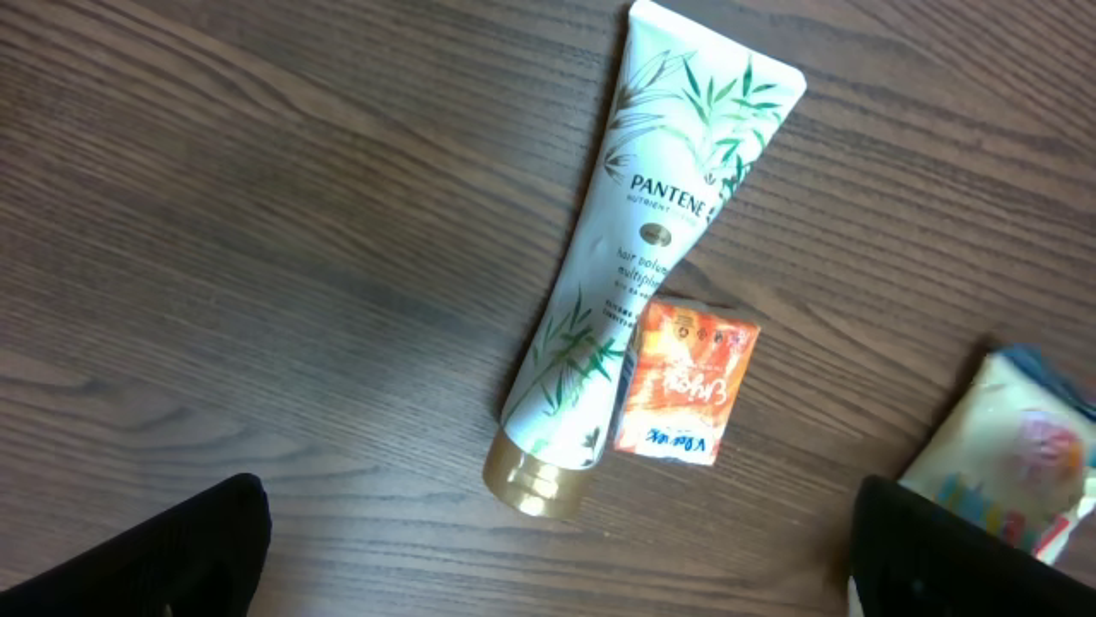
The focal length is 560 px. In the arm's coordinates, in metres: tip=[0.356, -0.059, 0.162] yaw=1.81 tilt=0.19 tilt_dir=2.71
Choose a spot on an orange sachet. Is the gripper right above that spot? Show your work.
Orange sachet: at (689, 383)
Where the gripper would land: (503, 272)
Offset right in the image ≈ 0.082 m
Offset up in the image ≈ -0.046 m
Image right, in the arm's axes = (cos(yaw), sin(yaw)) = (cos(1.81), sin(1.81)) = (-0.237, 0.972)
Image up, in the arm's axes = (-sin(yaw), cos(yaw)) = (-0.972, -0.237)
Move = offset right · image right + offset up · image up = 0.082 · (-0.237, 0.972) + (-0.046) · (-0.972, -0.237) = (0.025, 0.091) m
Target = tip + move = (0.356, -0.059) + (0.025, 0.091) = (0.381, 0.032) m
Length of the move = √(0.025² + 0.091²) = 0.094 m
Lined up (within 0.02 m)? 0.094 ≥ 0.02, so no
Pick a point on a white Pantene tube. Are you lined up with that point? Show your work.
White Pantene tube: at (644, 275)
Where the gripper would land: (503, 272)
Offset right in the image ≈ 0.052 m
Offset up in the image ≈ 0.010 m
Image right, in the arm's axes = (cos(yaw), sin(yaw)) = (cos(1.81), sin(1.81)) = (-0.237, 0.972)
Image up, in the arm's axes = (-sin(yaw), cos(yaw)) = (-0.972, -0.237)
Move = offset right · image right + offset up · image up = 0.052 · (-0.237, 0.972) + 0.010 · (-0.972, -0.237) = (-0.022, 0.048) m
Target = tip + move = (0.356, -0.059) + (-0.022, 0.048) = (0.334, -0.011) m
Length of the move = √((-0.022)² + 0.048²) = 0.053 m
Lined up (within 0.02 m)? 0.053 ≥ 0.02, so no
